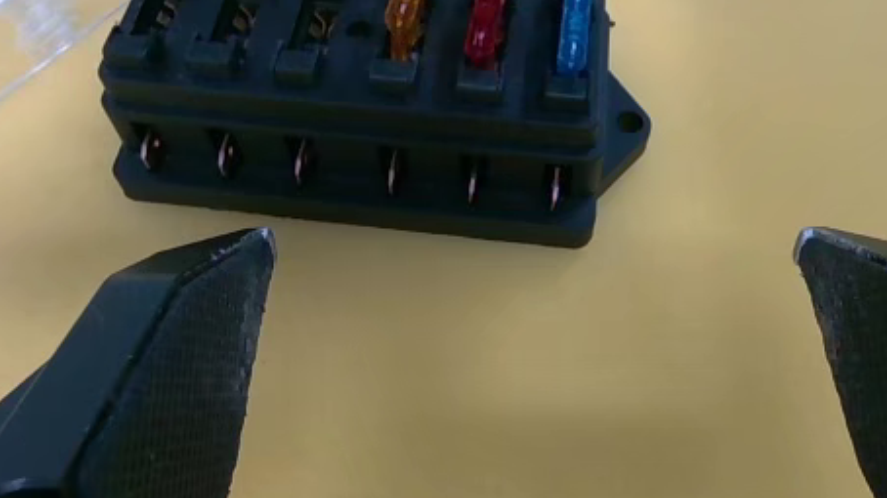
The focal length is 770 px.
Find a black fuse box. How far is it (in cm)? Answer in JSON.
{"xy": [256, 96], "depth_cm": 13.4}
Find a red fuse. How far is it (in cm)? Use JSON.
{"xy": [487, 30], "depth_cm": 13.4}
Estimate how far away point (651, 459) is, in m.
0.12
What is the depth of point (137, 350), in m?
0.07
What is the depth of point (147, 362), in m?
0.07
